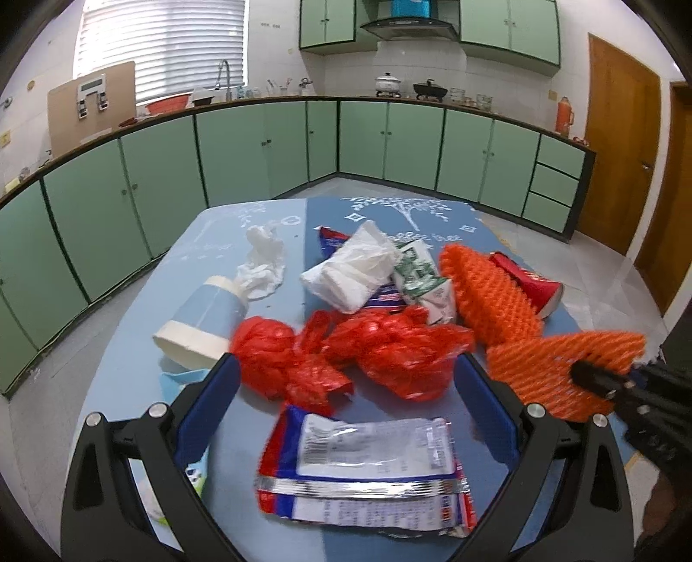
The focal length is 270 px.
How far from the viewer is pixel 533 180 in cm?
148.4

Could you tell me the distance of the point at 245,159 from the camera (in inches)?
56.83

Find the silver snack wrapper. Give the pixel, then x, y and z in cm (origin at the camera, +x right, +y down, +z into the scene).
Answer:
(368,471), at (1.1, 10.2, 11.8)

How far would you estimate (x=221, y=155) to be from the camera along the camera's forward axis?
4.196ft

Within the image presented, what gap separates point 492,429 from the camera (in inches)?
2.76

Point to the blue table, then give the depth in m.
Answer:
[129,346], 0.204 m

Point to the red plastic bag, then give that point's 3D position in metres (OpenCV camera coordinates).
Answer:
[381,350], at (0.022, 0.046, 0.176)

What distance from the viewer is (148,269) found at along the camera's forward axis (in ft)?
3.726

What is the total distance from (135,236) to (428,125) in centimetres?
207.5

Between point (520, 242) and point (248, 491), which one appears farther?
point (520, 242)

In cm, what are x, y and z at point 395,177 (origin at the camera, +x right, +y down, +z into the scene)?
(39.8, -90.9, 212.2)

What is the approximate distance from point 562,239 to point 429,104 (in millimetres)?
1467

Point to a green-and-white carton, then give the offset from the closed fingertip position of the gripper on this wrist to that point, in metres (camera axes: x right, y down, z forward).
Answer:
[427, 281], offset (0.069, -0.037, 0.094)

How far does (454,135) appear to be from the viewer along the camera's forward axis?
5.405 ft

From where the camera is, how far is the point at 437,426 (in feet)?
0.459

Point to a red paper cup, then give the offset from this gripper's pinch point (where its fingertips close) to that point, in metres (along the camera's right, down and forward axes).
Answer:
[532, 281], offset (0.183, -0.037, 0.089)

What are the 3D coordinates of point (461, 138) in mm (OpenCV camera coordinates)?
(840, -1079, 1638)

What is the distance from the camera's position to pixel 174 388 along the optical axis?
0.148 metres

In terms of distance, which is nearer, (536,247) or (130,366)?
(130,366)

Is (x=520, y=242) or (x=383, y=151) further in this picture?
(x=383, y=151)

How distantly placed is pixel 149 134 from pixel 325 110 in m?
1.483

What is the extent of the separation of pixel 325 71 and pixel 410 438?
330.4cm
